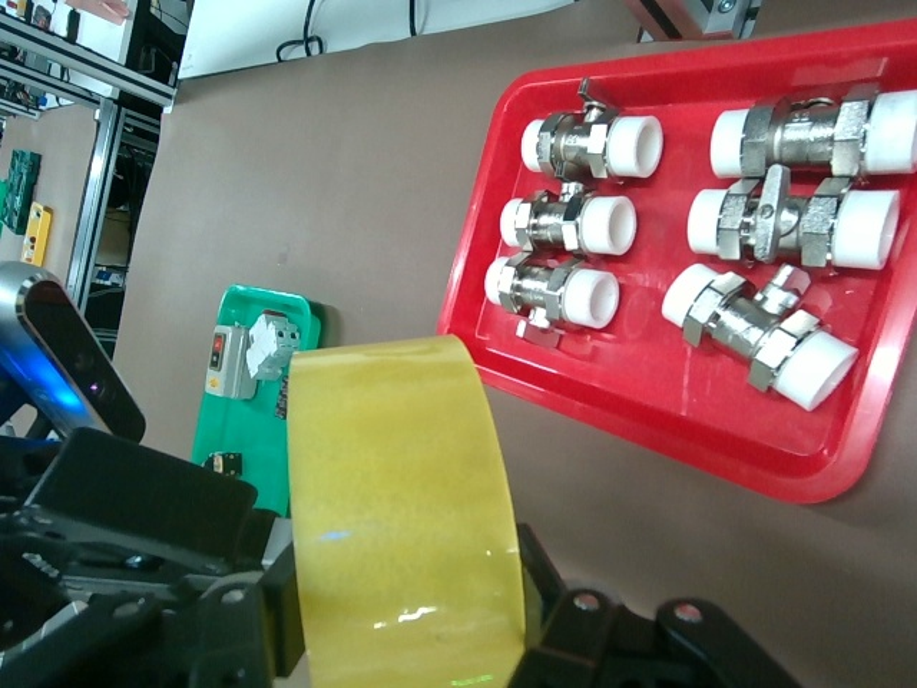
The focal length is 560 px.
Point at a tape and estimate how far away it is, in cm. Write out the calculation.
Pixel: (409, 569)
Edge pixels: (294, 527), (511, 508)
Size in the image = √((511 − 294)² + (527 − 508)²) = 218 px
True size ≈ 5.2 cm
Distance from the camera = focal length × true size ÷ size in the image = 560 × 5.2 ÷ 218 = 13.4 cm
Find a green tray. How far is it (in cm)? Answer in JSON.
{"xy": [231, 423], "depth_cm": 81.9}
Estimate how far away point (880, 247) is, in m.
0.281
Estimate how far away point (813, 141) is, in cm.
29.9
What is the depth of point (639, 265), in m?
0.403
